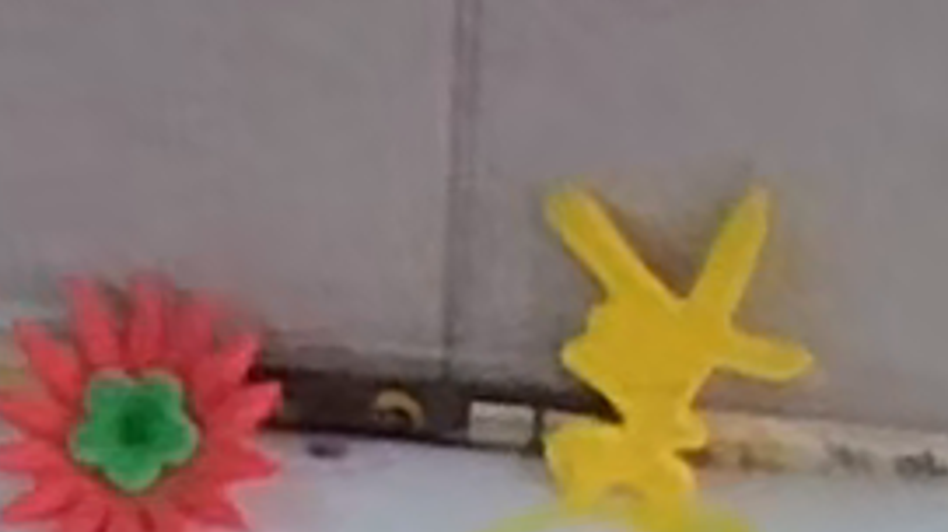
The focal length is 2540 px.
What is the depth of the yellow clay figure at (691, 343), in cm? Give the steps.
Endpoints: (584, 190), (584, 508)
Real size ≈ 5.1 cm
Size in the image = 508 - 190 = 318 px
Distance from the camera = focal length · real size / size in the image = 2540 · 5.1 / 318 = 40.7 cm
